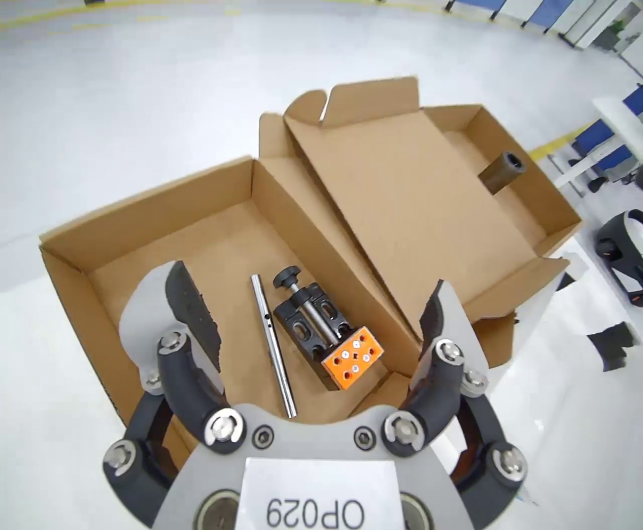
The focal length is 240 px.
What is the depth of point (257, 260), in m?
0.288
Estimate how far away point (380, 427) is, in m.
0.061
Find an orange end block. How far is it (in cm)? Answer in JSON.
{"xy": [360, 350], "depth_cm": 22.9}
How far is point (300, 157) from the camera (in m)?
0.297
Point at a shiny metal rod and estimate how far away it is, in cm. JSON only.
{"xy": [266, 319], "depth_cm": 25.9}
